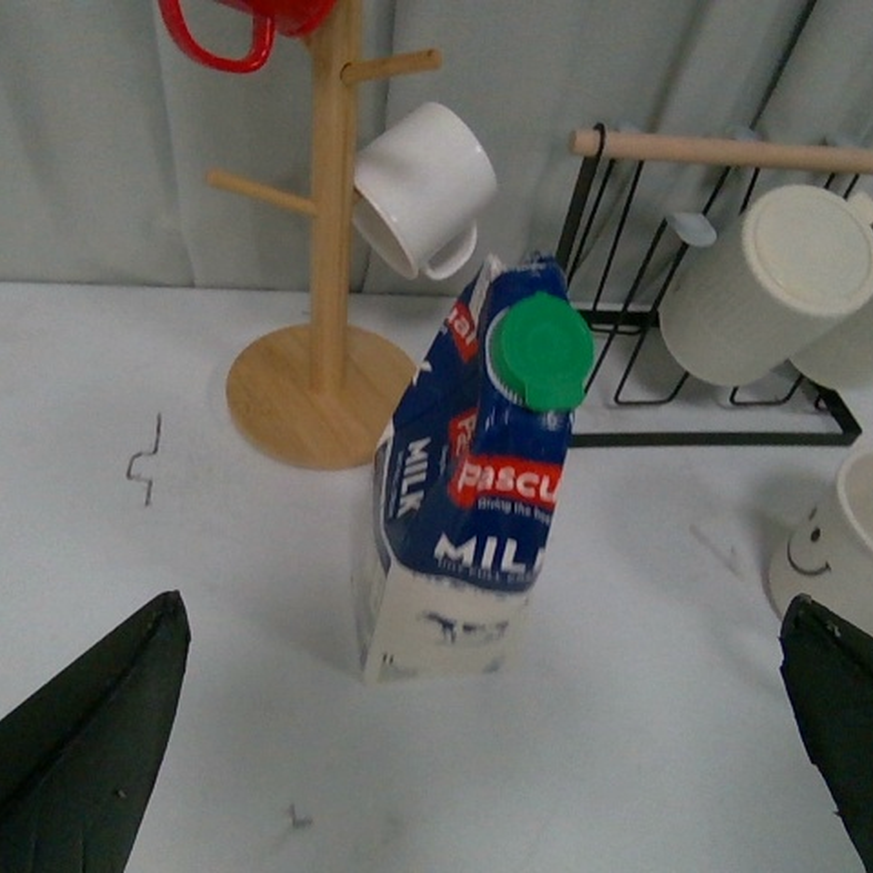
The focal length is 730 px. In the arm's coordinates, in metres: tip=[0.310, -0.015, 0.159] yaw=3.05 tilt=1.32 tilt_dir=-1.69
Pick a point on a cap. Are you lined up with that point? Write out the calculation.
Cap: at (541, 341)
Going straight down, the gripper lands: below the picture
Error right in the picture ≈ 0.035 m
Error up in the picture ≈ 0.116 m
Picture right, in the arm's axes = (cos(yaw), sin(yaw)) = (cos(3.05), sin(3.05)) = (-0.996, 0.091)
Picture up, in the arm's axes = (-sin(yaw), cos(yaw)) = (-0.091, -0.996)
Move = error right × picture right + error up × picture up = 0.035 × (-0.996, 0.091) + 0.116 × (-0.091, -0.996) = (-0.045, -0.112) m
Goal = tip + move = (0.310, -0.015) + (-0.045, -0.112) = (0.265, -0.127) m
Length of the move = √((-0.045)² + (-0.112)²) = 0.121 m
Lined up (within 0.02 m)? 0.121 ≥ 0.02, so no
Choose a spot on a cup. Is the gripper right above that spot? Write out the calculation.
Cup: at (424, 177)
Going straight down, the gripper lands: below the picture
Error right in the picture ≈ 0.008 m
Error up in the picture ≈ 0.303 m
Picture right, in the arm's axes = (cos(yaw), sin(yaw)) = (cos(3.05), sin(3.05)) = (-0.996, 0.091)
Picture up, in the arm's axes = (-sin(yaw), cos(yaw)) = (-0.091, -0.996)
Move = error right × picture right + error up × picture up = 0.008 × (-0.996, 0.091) + 0.303 × (-0.091, -0.996) = (-0.036, -0.301) m
Goal = tip + move = (0.310, -0.015) + (-0.036, -0.301) = (0.274, -0.316) m
Length of the move = √((-0.036)² + (-0.301)²) = 0.303 m
Lined up (within 0.02 m)? 0.303 ≥ 0.02, so no
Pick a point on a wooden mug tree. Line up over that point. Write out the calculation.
Wooden mug tree: at (315, 390)
Going straight down, the gripper lands: below the picture
Error right in the picture ≈ -0.041 m
Error up in the picture ≈ 0.294 m
Picture right, in the arm's axes = (cos(yaw), sin(yaw)) = (cos(3.05), sin(3.05)) = (-0.996, 0.091)
Picture up, in the arm's axes = (-sin(yaw), cos(yaw)) = (-0.091, -0.996)
Move = error right × picture right + error up × picture up = -0.041 × (-0.996, 0.091) + 0.294 × (-0.091, -0.996) = (0.014, -0.297) m
Goal = tip + move = (0.310, -0.015) + (0.014, -0.297) = (0.324, -0.312) m
Length of the move = √(0.014² + (-0.297)²) = 0.297 m
Lined up already (within 0.02 m)? 0.297 ≥ 0.02, so no
